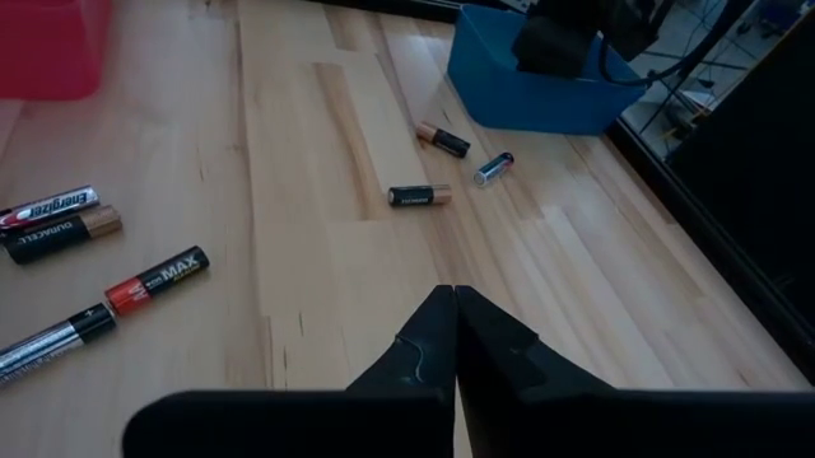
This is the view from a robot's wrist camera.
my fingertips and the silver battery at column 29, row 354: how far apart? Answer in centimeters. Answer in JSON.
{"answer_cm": 19.5}
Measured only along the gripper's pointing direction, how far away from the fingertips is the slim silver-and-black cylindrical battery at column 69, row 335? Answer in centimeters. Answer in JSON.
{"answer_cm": 6.2}
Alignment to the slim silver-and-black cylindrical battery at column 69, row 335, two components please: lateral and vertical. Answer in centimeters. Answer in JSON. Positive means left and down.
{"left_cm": 16.7, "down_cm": 5.4}
